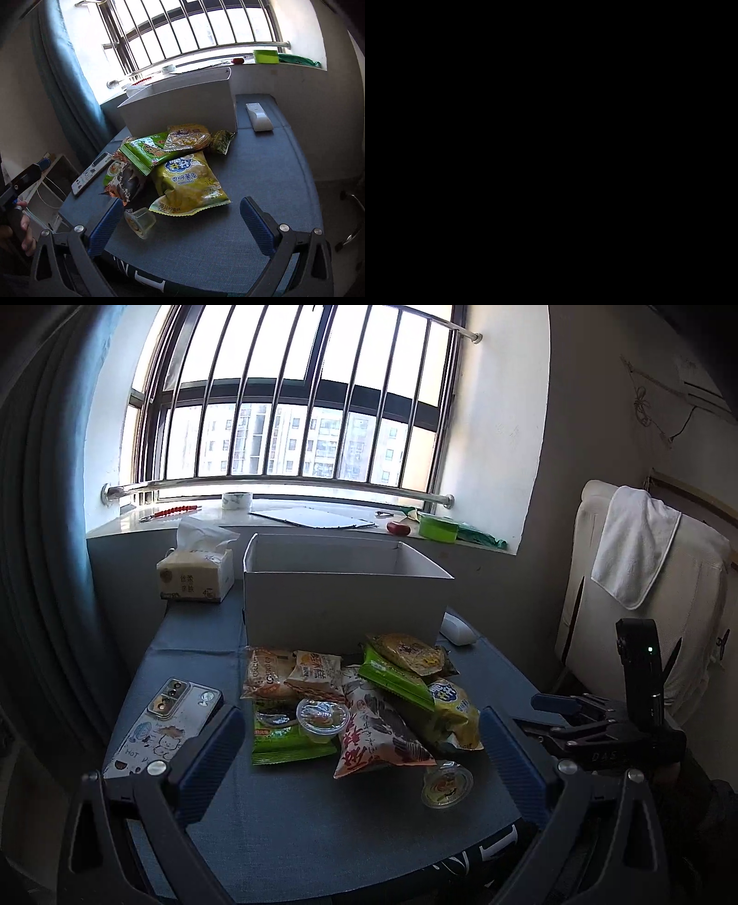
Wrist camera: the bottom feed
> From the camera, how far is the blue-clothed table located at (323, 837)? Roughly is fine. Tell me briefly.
18cm or so.
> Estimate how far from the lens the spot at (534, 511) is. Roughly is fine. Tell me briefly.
70cm.
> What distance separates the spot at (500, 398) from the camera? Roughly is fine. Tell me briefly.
It's about 68cm away.
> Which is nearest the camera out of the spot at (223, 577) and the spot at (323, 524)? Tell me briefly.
The spot at (223, 577) is nearer the lens.
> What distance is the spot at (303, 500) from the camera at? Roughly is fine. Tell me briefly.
I'd estimate 101cm.
